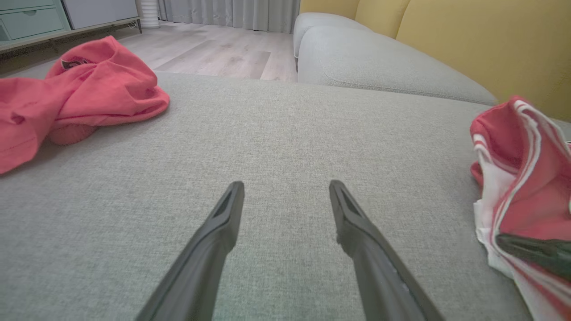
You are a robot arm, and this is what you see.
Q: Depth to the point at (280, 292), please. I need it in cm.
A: 12.9
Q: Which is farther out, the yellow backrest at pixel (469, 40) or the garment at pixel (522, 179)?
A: yellow backrest
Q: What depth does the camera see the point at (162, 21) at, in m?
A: 3.162
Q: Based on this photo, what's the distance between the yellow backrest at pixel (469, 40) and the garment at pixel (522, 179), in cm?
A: 100.9
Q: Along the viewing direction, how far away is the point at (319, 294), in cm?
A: 13.0
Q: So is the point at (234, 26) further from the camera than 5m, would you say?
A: nope
